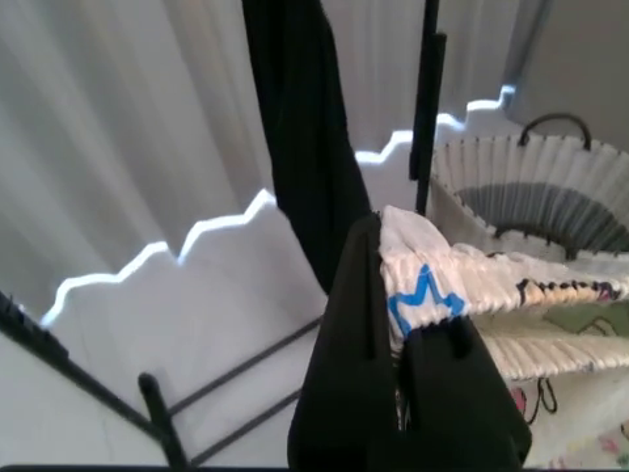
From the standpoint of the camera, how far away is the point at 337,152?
0.569 metres

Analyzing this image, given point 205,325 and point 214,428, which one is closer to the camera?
point 214,428

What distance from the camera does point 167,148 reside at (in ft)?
4.117

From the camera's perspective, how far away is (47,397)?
1.069 meters

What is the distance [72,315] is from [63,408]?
10.62 inches

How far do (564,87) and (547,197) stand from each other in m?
0.718

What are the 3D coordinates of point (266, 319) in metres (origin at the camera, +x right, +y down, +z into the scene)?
(-0.128, 0.230, 1.175)

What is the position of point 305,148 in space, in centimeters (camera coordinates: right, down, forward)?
(-1.0, -11.6, 57.3)

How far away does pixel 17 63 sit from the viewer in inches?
35.30

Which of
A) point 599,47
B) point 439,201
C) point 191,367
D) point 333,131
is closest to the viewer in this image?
point 333,131

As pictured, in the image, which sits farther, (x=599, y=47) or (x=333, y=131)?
(x=599, y=47)

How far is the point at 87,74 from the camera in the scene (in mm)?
980

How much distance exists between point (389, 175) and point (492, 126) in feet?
1.726

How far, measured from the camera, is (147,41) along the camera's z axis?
3.322 feet

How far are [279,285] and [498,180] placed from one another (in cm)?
66.0

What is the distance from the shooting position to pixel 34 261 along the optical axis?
125.1cm

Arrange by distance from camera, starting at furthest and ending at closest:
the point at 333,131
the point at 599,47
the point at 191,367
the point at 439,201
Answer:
1. the point at 599,47
2. the point at 191,367
3. the point at 439,201
4. the point at 333,131

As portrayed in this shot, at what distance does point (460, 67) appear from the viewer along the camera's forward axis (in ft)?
5.249

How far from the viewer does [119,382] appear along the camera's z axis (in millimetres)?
1090

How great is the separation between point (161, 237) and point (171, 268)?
12.6cm

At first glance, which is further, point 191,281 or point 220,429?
point 191,281

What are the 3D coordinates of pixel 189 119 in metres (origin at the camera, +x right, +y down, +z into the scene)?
(-0.351, -0.327, 1.232)

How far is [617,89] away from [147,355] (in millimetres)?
1638
